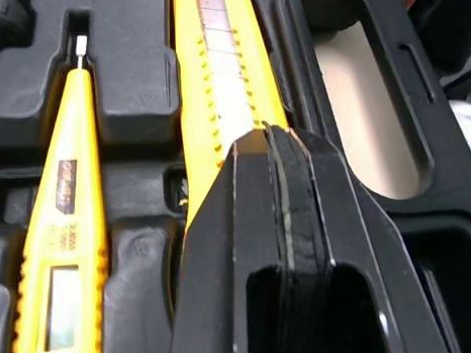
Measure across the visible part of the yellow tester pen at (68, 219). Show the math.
Actual size ≈ 1.6 cm
Opposite edges: (31, 216), (105, 222)
Size in pixels = √((105 − 31)² + (222 − 216)²) = 74 px
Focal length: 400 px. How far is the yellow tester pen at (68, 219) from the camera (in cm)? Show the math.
Depth = focal length × actual size ÷ size in pixels = 400 × 1.6 ÷ 74 = 8.6 cm
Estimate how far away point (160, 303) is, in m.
0.084
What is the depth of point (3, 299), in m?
0.079
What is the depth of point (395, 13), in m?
0.142
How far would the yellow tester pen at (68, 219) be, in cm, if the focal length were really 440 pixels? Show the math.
Depth = focal length × actual size ÷ size in pixels = 440 × 1.6 ÷ 74 = 9.5 cm
